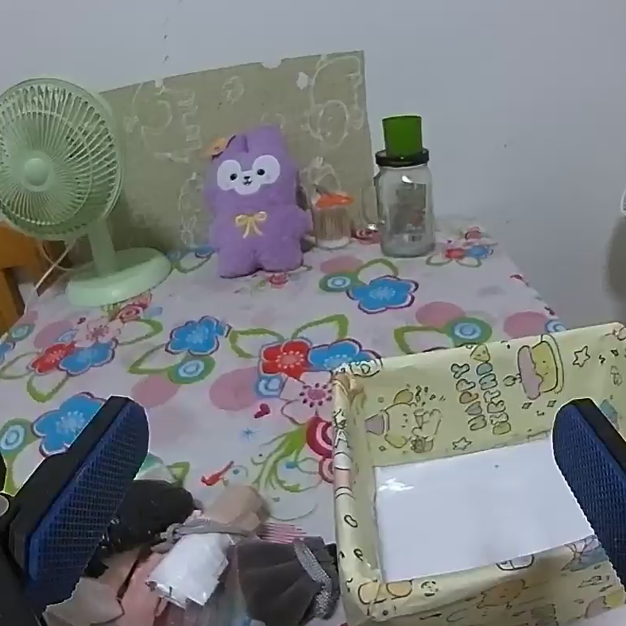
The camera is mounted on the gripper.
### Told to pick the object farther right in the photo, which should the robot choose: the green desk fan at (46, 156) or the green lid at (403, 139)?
the green lid

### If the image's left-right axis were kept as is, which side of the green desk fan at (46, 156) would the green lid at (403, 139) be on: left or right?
right

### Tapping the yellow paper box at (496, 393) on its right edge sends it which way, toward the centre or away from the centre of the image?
toward the centre

